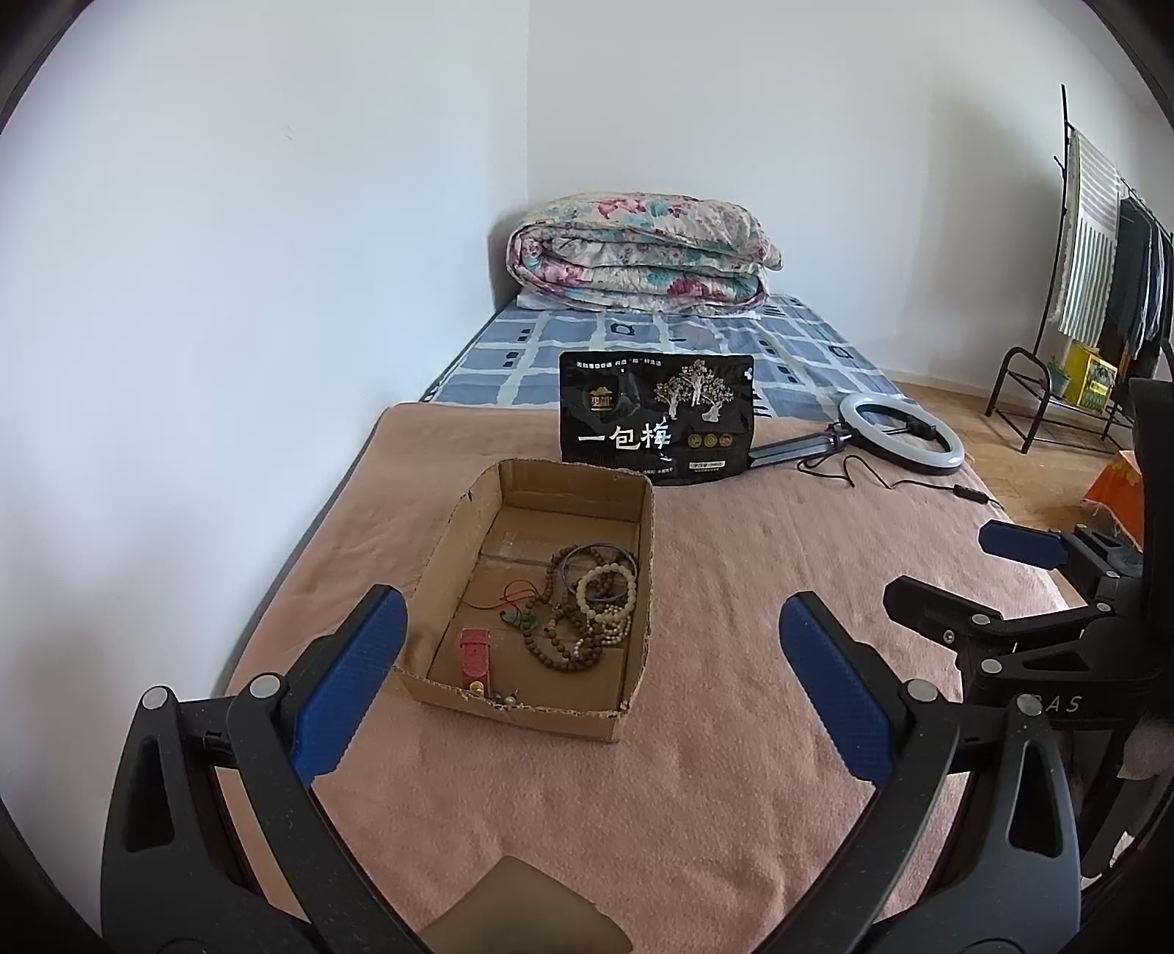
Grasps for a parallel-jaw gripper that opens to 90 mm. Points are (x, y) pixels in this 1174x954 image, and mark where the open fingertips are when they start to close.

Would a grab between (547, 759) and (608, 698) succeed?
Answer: Yes

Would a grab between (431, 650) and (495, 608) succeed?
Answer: No

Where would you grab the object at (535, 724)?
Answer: [[569, 707], [596, 751]]

